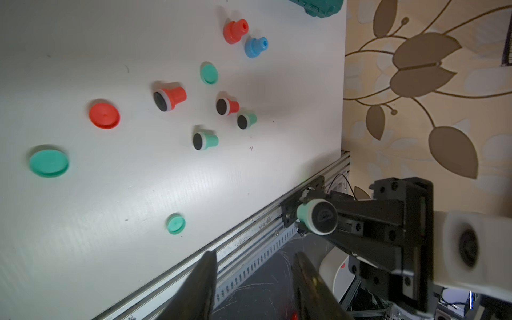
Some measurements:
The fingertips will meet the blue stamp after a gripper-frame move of 0.2cm to the right, 11.0cm up and 27.5cm forward.
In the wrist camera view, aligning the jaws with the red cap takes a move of 16.7cm to the left and 3.9cm up.
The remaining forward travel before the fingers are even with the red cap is 13.5cm.
